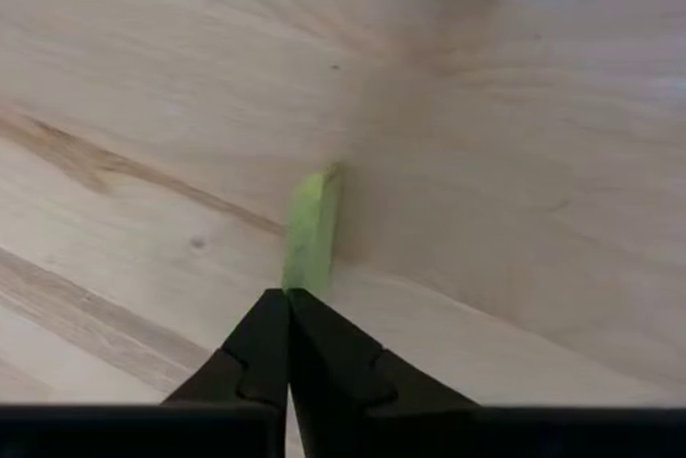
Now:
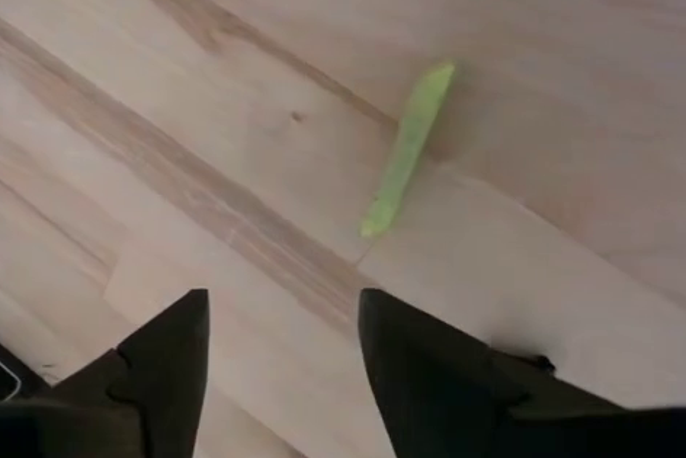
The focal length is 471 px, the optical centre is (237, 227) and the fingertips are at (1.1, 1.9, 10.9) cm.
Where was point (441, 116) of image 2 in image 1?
[341, 216]
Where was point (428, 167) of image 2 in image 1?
[342, 272]
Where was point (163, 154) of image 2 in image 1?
[71, 303]
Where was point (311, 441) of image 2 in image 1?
out of view
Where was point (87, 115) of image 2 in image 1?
out of view
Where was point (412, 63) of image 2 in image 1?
[302, 172]
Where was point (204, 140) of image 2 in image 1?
[109, 282]
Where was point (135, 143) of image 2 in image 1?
[40, 295]
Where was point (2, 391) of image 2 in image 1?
out of view
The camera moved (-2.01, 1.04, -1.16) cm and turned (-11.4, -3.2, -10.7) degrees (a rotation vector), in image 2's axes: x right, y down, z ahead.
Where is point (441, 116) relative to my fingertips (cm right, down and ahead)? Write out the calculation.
Same point in image 1: (341, 216)
Lens distortion: small
Without the rotation = (341, 216) rotated by (11.4, 3.2, 10.7) degrees = (381, 143)
Shift in x = 381 - 441 = -60 px
Pixels from centre = 381 - 237 = 144 px
Depth = (focal length · move right - pixels from centre · move ahead) / shift = (471 · (-2.01) - 144 · (-1.16)) / (-60) = (-946.71 - (-167.04)) / (-60) = -779.67 / (-60) = 13.0 cm
Right of the camera = (x - centre x) · depth / focal length = (441 - 237) · 13.0 / 471 = 5.6 cm
Down from the camera = (y - centre y) · depth / focal length = (116 - 227) · 13.0 / 471 = -3.1 cm
From the fingertips = (right, down, depth) - fingertips = (5.6, -3.1, 13.0) - (1.1, 1.9, 10.9) = (4.5, -5.0, 2.1) cm
If I closed now, would that point be between the fingertips? no
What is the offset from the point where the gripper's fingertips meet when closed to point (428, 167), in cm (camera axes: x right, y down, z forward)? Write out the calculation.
Same point in image 1: (342, 272)
Lens distortion: small
Without the rotation = (342, 272) rotated by (11.4, 3.2, 10.7) degrees = (368, 200)
Shift in x = 368 - 428 = -60 px
Pixels from centre = 368 - 237 = 131 px
Depth = (focal length · move right - pixels from centre · move ahead) / shift = (471 · (-2.01) - 131 · (-1.16)) / (-60) = (-946.71 - (-151.96)) / (-60) = -794.75 / (-60) = 13.2 cm
Right of the camera = (x - centre x) · depth / focal length = (428 - 237) · 13.2 / 471 = 5.4 cm
Down from the camera = (y - centre y) · depth / focal length = (167 - 227) · 13.2 / 471 = -1.7 cm
From the fingertips = (right, down, depth) - fingertips = (5.4, -1.7, 13.2) - (1.1, 1.9, 10.9) = (4.3, -3.6, 2.3) cm
If I closed now, would that point be between the fingertips? no
